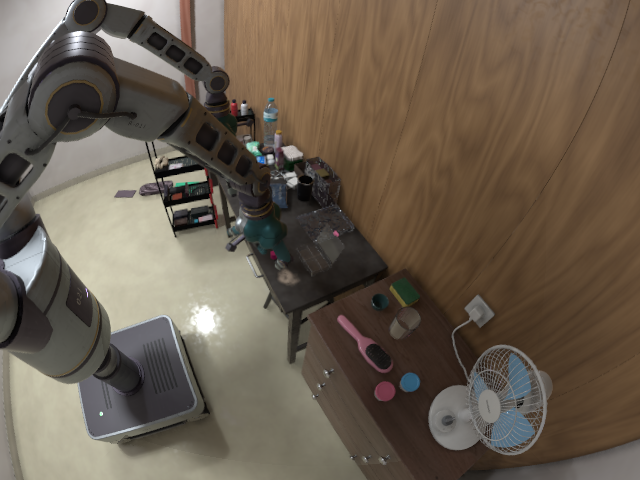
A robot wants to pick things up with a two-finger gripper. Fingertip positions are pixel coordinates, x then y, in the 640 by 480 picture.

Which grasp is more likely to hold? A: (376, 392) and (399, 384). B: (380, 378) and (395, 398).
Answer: B

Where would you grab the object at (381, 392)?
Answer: [[375, 382], [389, 403]]

